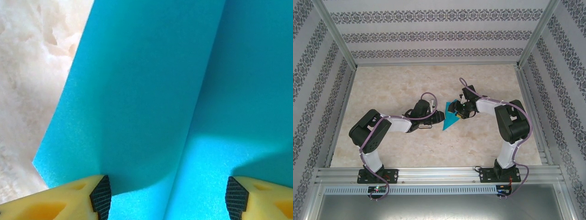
- What is the current distance between the fingertips and the paper seen at (157,71)?
- About 1.8 inches straight-line.
